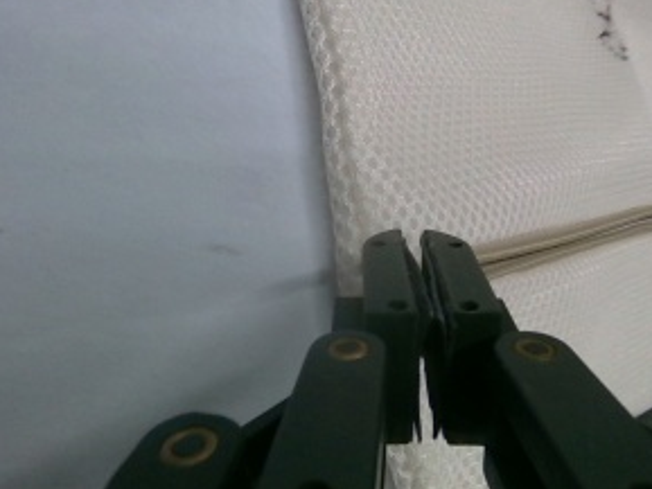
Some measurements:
Depth of point x=181, y=230 from the viewer?
Options: 21.0 cm | 38.1 cm | 11.5 cm
Answer: 11.5 cm
Who's farther from the camera here, point x=504, y=390 or point x=610, y=314?
Options: point x=610, y=314 | point x=504, y=390
Answer: point x=610, y=314
Looking at this photo, what's the depth of point x=429, y=82?
Options: 17.0 cm | 9.7 cm | 29.6 cm
Answer: 17.0 cm
Report the depth value at point x=228, y=55.
Options: 26.9 cm | 5.8 cm | 12.4 cm
Answer: 12.4 cm
Of point x=436, y=458 and point x=332, y=215, which has the smaller depth?
Options: point x=436, y=458 | point x=332, y=215
Answer: point x=332, y=215
What is the direct line distance between point x=181, y=230 and point x=610, y=314?
Options: 21.2 cm | 10.6 cm
Answer: 21.2 cm
